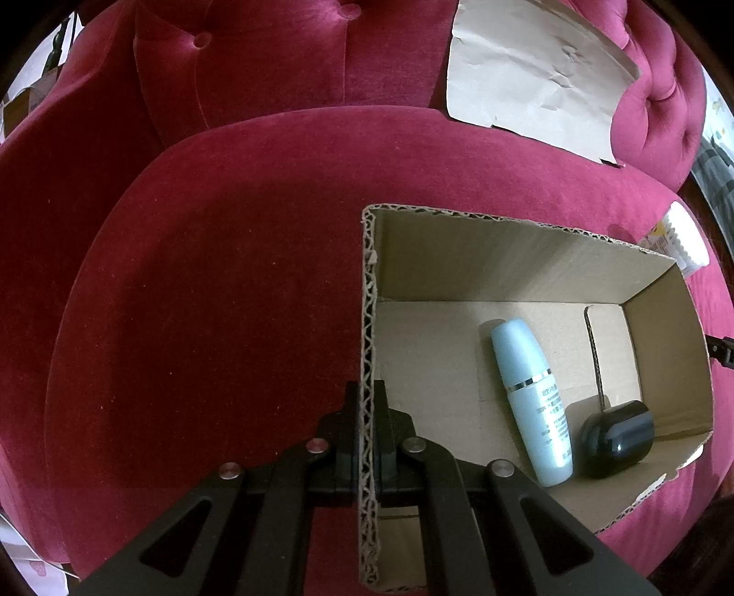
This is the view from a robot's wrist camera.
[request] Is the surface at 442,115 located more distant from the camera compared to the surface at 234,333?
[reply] yes
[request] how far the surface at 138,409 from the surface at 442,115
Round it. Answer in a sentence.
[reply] The vector from the surface at 138,409 to the surface at 442,115 has a length of 38cm.
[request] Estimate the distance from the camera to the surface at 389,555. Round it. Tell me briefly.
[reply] The camera depth at the surface at 389,555 is 10cm.
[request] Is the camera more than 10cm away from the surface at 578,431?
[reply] yes
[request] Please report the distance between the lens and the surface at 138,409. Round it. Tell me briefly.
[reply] The surface at 138,409 is at a depth of 12cm.
